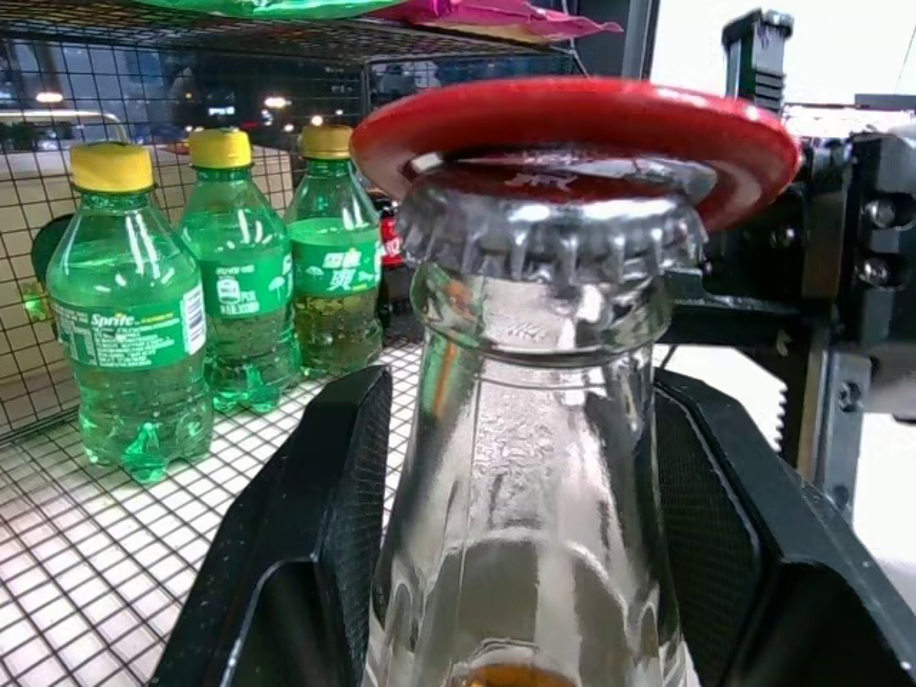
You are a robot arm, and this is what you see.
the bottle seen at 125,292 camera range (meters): 0.248
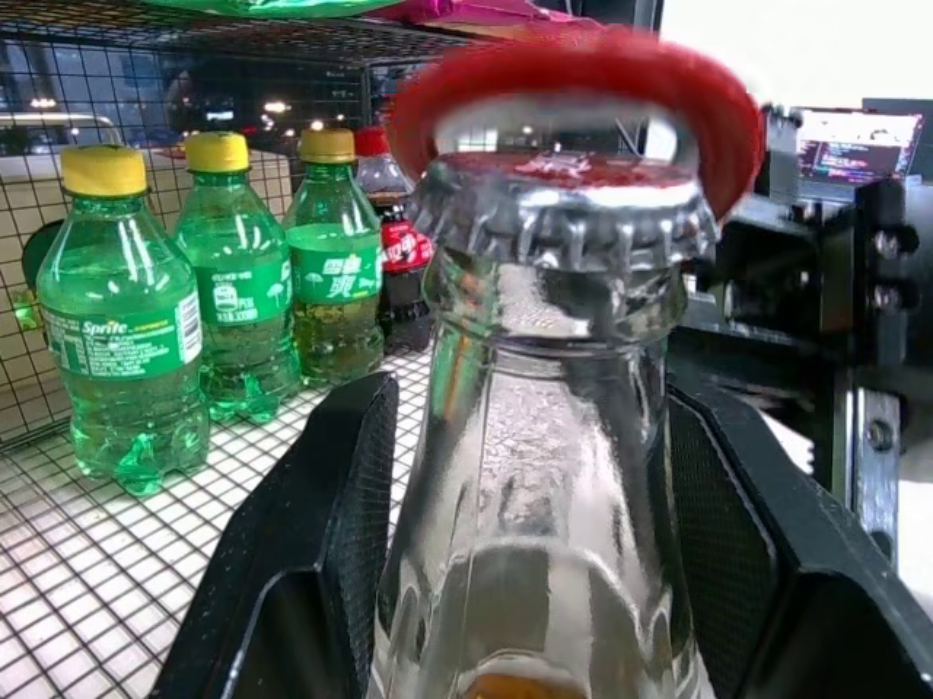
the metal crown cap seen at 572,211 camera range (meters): 0.061
